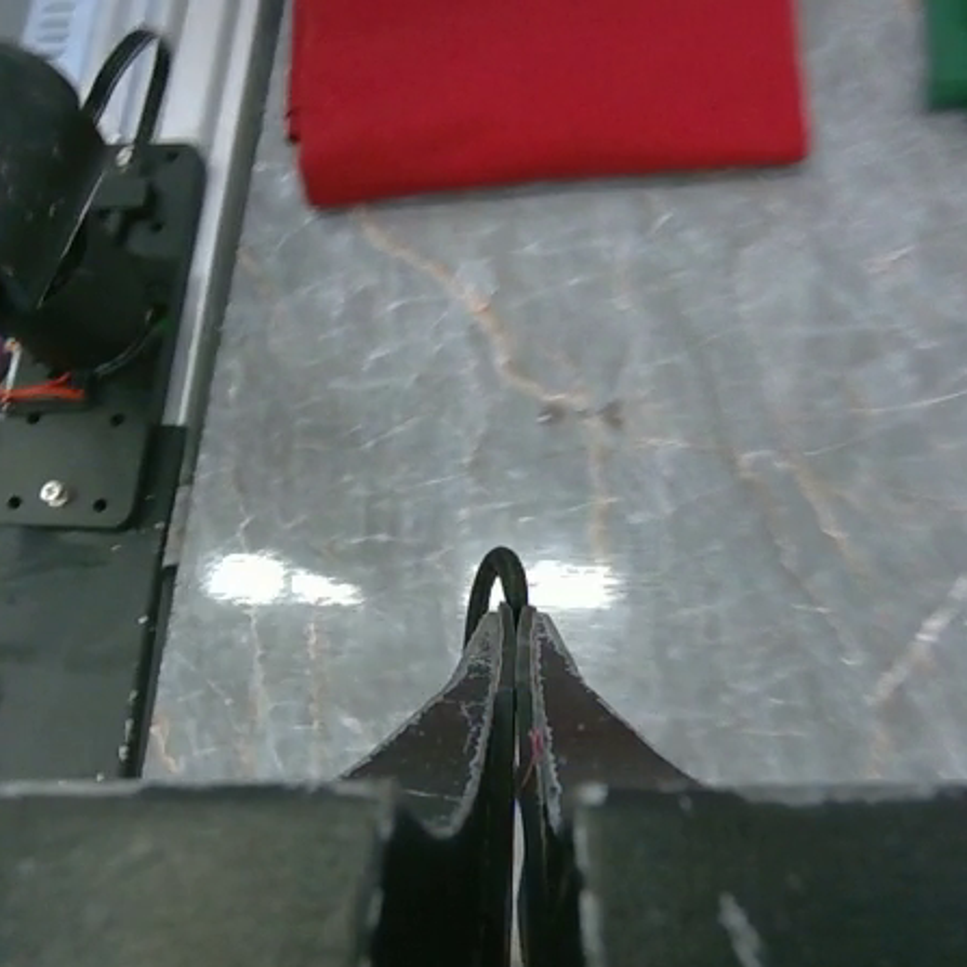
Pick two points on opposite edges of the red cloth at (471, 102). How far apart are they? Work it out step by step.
Real size ≈ 24.2 cm
Edges: (290, 102), (801, 102)
Size in pixels = 801 - 290 = 511 px
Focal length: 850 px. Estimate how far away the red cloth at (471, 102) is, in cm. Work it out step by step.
Depth = focal length × real size / size in pixels = 850 × 24.2 / 511 = 40.3 cm
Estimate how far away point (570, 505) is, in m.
0.360
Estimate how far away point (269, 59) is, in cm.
44.8
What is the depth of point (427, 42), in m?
0.406
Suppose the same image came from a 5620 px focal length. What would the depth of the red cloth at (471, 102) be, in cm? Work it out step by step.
Depth = focal length × real size / size in pixels = 5620 × 24.2 / 511 = 266.2 cm
